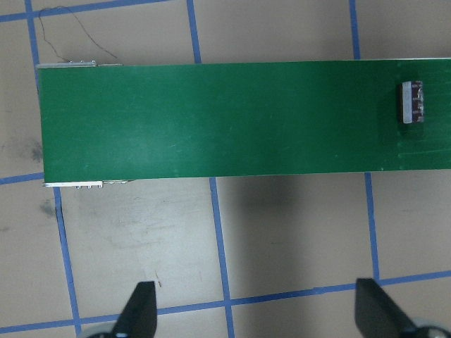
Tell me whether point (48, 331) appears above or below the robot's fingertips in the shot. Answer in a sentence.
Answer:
In the shot, point (48, 331) is below the robot's fingertips.
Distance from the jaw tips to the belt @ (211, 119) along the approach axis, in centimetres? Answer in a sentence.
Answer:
To be level with the belt @ (211, 119), the gripper must still advance 28.9 centimetres.
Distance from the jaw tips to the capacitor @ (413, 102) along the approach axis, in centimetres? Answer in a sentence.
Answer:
To be level with the capacitor @ (413, 102), the gripper must still advance 27.6 centimetres.
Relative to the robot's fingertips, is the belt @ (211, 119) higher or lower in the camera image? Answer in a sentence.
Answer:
In the camera image, the belt @ (211, 119) appears higher than the robot's fingertips.
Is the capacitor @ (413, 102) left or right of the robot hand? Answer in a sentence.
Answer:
In the photo, the capacitor @ (413, 102) is found to the right of the gripper.
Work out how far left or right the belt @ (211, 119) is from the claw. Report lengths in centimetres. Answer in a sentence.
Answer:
Seen from the wrist camera, the belt @ (211, 119) is offset from the fingertips by 3.5 centimetres to the left.
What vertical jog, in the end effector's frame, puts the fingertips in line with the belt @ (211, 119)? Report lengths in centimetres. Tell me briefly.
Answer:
Move the gripper 9.6 centimetres up.
